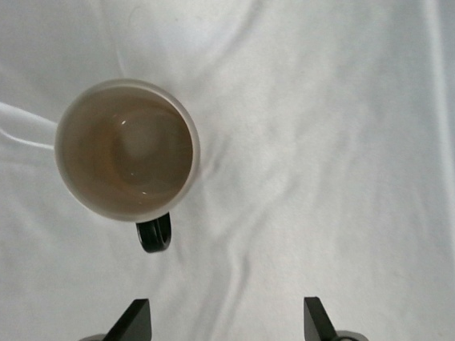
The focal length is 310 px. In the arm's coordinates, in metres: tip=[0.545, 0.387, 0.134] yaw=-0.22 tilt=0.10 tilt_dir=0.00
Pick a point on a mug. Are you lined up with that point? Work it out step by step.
Mug: at (127, 150)
Spot straight below the gripper: (221, 242)
Gap right in the image ≈ -0.083 m
Gap up in the image ≈ 0.088 m
Image right, in the arm's axes = (cos(yaw), sin(yaw)) = (cos(-0.22), sin(-0.22)) = (0.976, -0.218)
Image up, in the arm's axes = (-sin(yaw), cos(yaw)) = (0.218, 0.976)
Move = gap right × image right + gap up × image up = -0.083 × (0.976, -0.218) + 0.088 × (0.218, 0.976) = (-0.062, 0.104) m
Target = tip + move = (0.545, 0.387) + (-0.062, 0.104) = (0.483, 0.491) m
Length of the move = √((-0.062)² + 0.104²) = 0.121 m
Lined up (within 0.02 m)? 0.121 ≥ 0.02, so no
